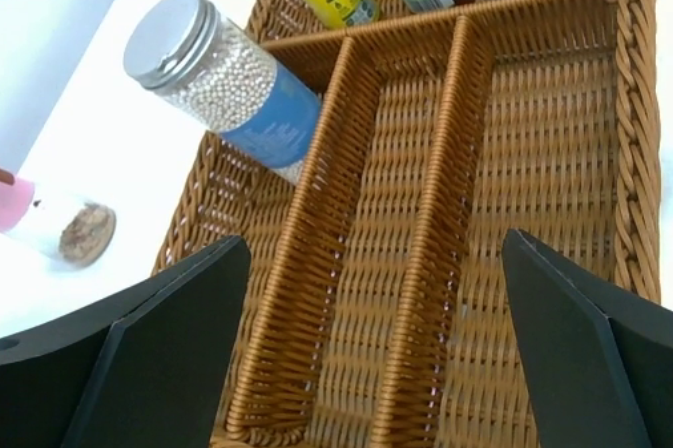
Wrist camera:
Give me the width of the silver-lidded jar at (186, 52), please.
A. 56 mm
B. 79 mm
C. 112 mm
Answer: A
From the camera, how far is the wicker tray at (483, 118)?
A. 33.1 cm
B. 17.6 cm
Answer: A
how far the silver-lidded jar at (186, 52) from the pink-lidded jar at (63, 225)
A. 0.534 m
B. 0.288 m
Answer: B
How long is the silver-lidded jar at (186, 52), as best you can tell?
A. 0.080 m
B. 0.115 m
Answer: B
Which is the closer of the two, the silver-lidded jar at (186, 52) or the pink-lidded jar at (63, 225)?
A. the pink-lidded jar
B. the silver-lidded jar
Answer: B
